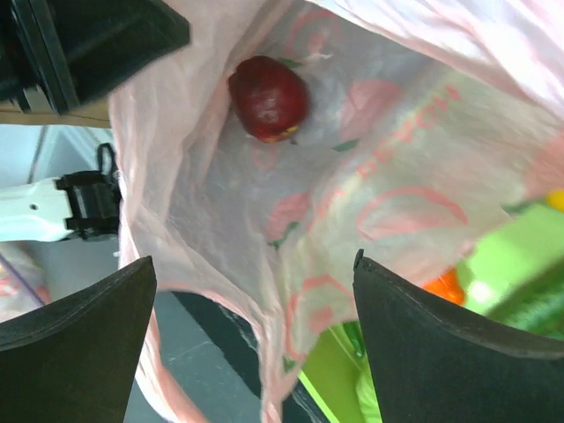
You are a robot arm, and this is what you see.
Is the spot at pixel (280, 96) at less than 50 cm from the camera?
Yep

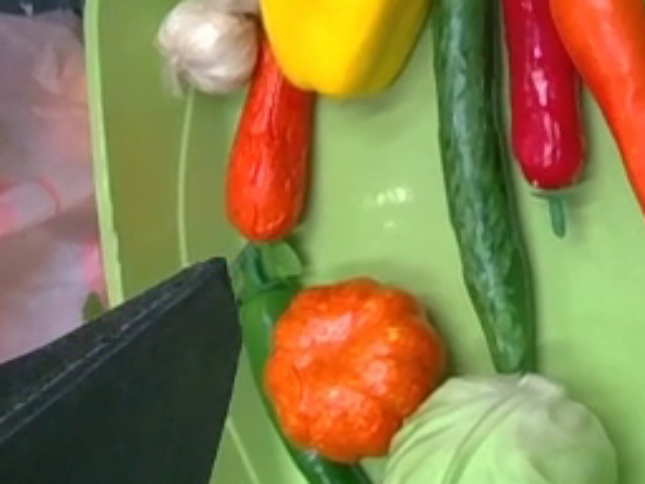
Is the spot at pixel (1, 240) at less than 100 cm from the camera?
Yep

